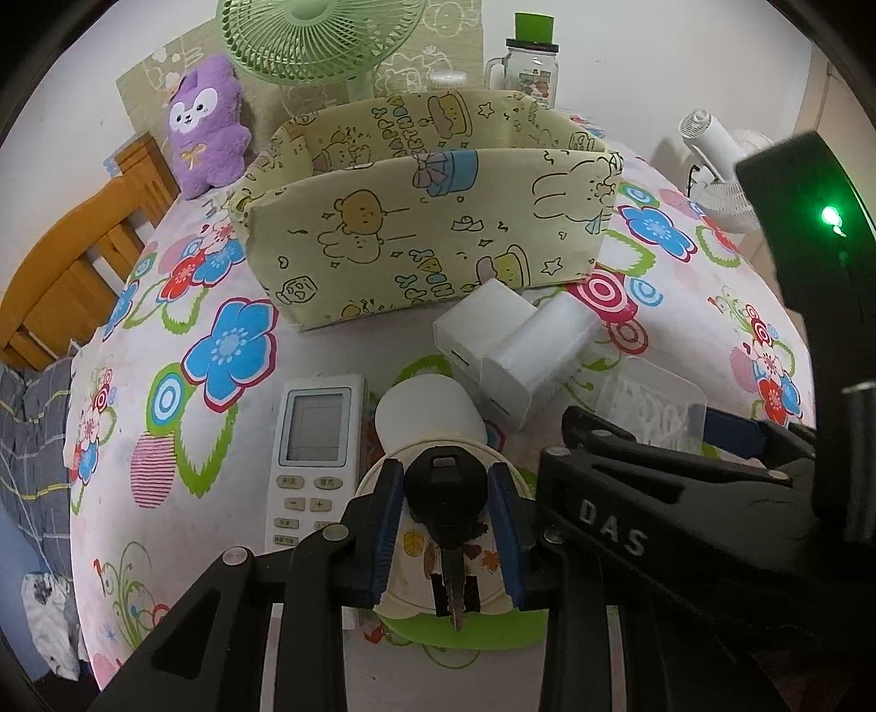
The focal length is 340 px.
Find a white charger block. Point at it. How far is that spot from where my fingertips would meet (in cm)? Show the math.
Where the fingertips would meet: at (441, 470), depth ≈ 13.1 cm
White charger block: at (536, 359), depth ≈ 13.3 cm
Forward = object depth − fingertip depth = 13.3 − 13.1 = 0.2 cm
Right of the fingertips ≈ 3.9 cm
Down from the fingertips ≈ -4.4 cm
Distance = √(forward² + right² + down²) = √(0.2² + 3.9² + (-4.4)²) = 5.9 cm
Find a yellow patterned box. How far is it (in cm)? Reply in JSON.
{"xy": [399, 201], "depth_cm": 12.9}
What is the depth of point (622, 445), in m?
0.08
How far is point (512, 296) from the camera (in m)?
0.17
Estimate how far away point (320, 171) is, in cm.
22.9
